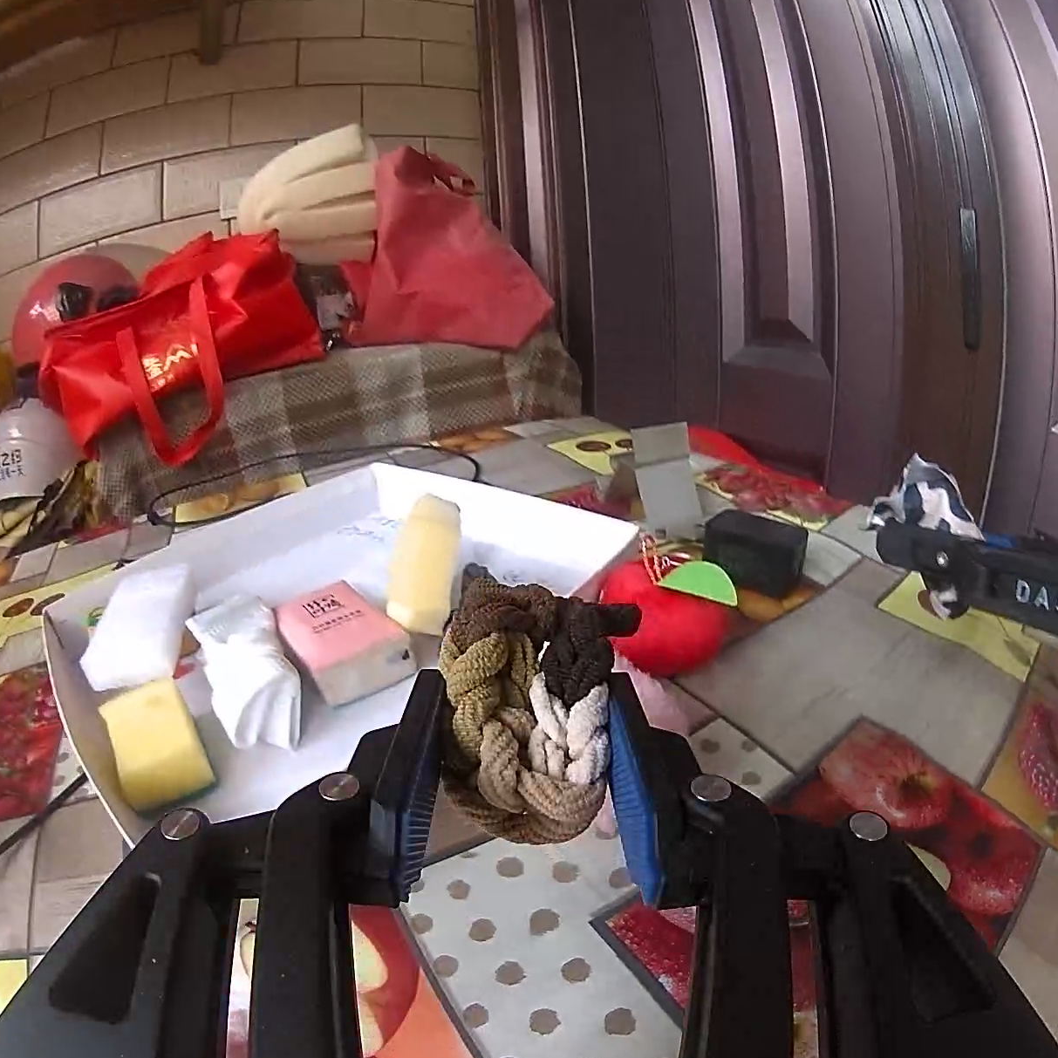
Operator: When adding a border on one side to centre the yellow sponge at (x=153, y=745), which side gets the border, right or left?
[A] left
[B] right
Robot: [A]
Operator: If the camera moved only as far as the dark door at (x=790, y=252) is away, would it still fall short of the yellow sponge at (x=153, y=745)?
[A] yes
[B] no
Robot: [B]
Operator: Making a collage where they overlap and the real depth order is kept, which of the dark door at (x=790, y=252) or the white sponge at (x=140, y=627) goes in front?
[A] the white sponge
[B] the dark door
Robot: [A]
Operator: To increase the gap between the dark door at (x=790, y=252) and the pink tissue pack at (x=341, y=640) by moving only the dark door at (x=790, y=252), do I sweep it left or right in the image?
[A] right
[B] left
Robot: [A]
Operator: If only the right half of the picture were blacked out, would the pink tissue pack at (x=341, y=640) be mostly blacked out too?
[A] yes
[B] no
Robot: [B]
Operator: If the wrist rolled 180 degrees so the camera is upside down, would the white sponge at (x=140, y=627) show up to the right or left of the dark door at (x=790, y=252)?
[A] left
[B] right
Robot: [B]
